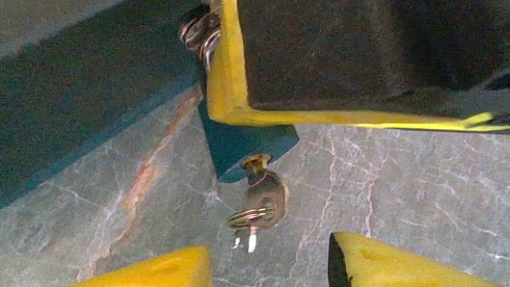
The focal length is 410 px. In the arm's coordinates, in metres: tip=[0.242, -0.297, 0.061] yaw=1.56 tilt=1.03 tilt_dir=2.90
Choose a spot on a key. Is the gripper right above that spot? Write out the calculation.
Key: pixel (261, 191)
Spot straight below the gripper: (219, 282)
Gap right in the picture ≈ -0.002 m
Gap up in the picture ≈ 0.015 m
Picture right, in the arm's axes = (cos(yaw), sin(yaw)) = (cos(1.56), sin(1.56)) = (0.011, 1.000)
Picture up, in the arm's axes = (-sin(yaw), cos(yaw)) = (-1.000, 0.011)
Move = gap right × picture right + gap up × picture up = -0.002 × (0.011, 1.000) + 0.015 × (-1.000, 0.011) = (-0.015, -0.002) m
Target = tip + move = (0.242, -0.297) + (-0.015, -0.002) = (0.227, -0.299) m
Length of the move = √((-0.015)² + (-0.002)²) = 0.015 m
Lined up (within 0.02 m)? 0.015 < 0.02, so yes
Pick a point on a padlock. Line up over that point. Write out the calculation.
Padlock: pixel (243, 145)
Spot straight below the gripper: (219, 282)
Gap right in the picture ≈ -0.008 m, after correcting for the viewing angle (in raw pixels, the point is right of the landing spot)
Gap up in the picture ≈ 0.025 m
Picture right, in the arm's axes = (cos(yaw), sin(yaw)) = (cos(1.56), sin(1.56)) = (0.011, 1.000)
Picture up, in the arm's axes = (-sin(yaw), cos(yaw)) = (-1.000, 0.011)
Move = gap right × picture right + gap up × picture up = -0.008 × (0.011, 1.000) + 0.025 × (-1.000, 0.011) = (-0.025, -0.008) m
Target = tip + move = (0.242, -0.297) + (-0.025, -0.008) = (0.217, -0.305) m
Length of the move = √((-0.025)² + (-0.008)²) = 0.026 m
Already lined up (within 0.02 m)? 0.026 ≥ 0.02, so no
